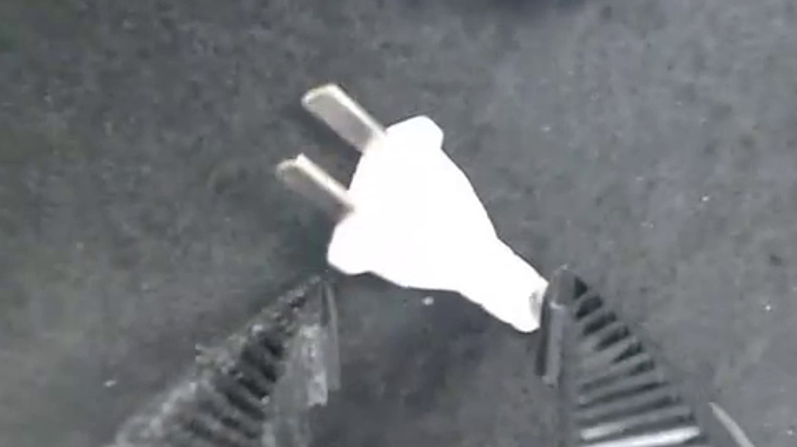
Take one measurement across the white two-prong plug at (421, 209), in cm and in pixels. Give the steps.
Actual size ≈ 2.2 cm
Edge pixels: (396, 285), (442, 150)
Apparent size = √((442 − 396)² + (285 − 150)²) = 143 px
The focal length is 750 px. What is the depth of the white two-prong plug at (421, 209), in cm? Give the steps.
Depth = focal length × actual size / apparent size = 750 × 2.2 / 143 = 11.5 cm
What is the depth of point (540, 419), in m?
0.143
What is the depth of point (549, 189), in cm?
12.6
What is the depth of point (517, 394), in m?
0.140
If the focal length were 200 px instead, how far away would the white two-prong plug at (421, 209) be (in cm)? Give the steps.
Depth = focal length × actual size / apparent size = 200 × 2.2 / 143 = 3.1 cm
